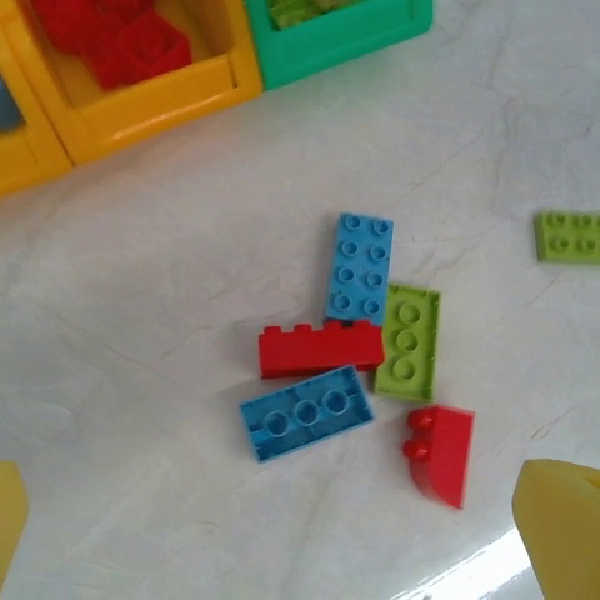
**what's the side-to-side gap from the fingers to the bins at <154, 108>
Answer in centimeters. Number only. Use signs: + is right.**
-6.4

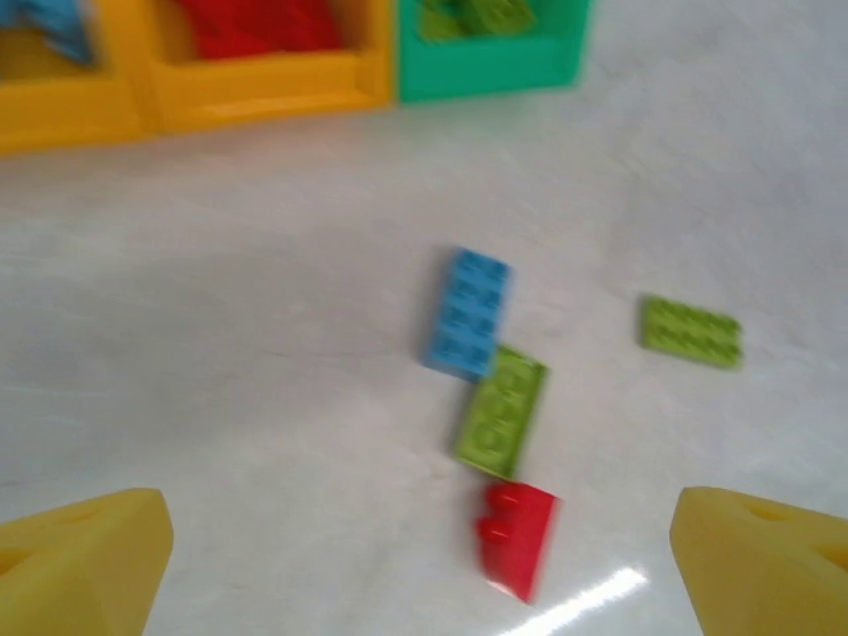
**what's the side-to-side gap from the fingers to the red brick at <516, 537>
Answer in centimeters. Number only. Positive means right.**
4.3

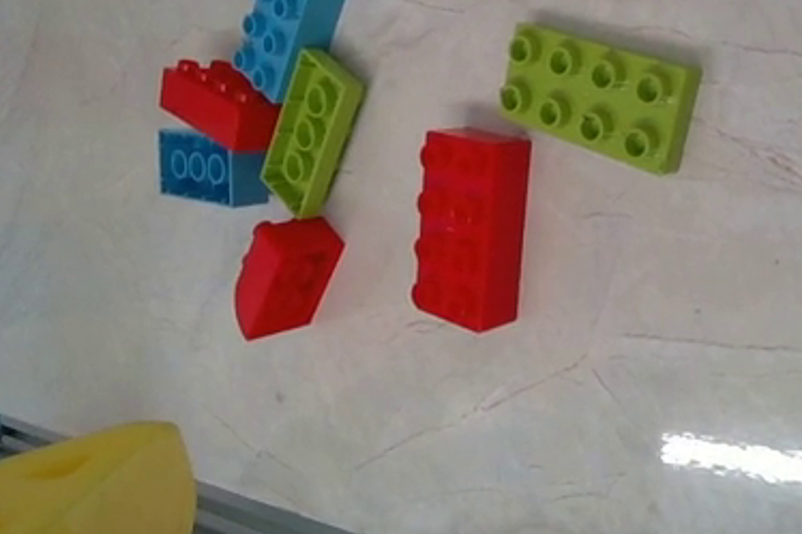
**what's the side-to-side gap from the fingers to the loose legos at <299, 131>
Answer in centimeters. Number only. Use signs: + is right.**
-9.1

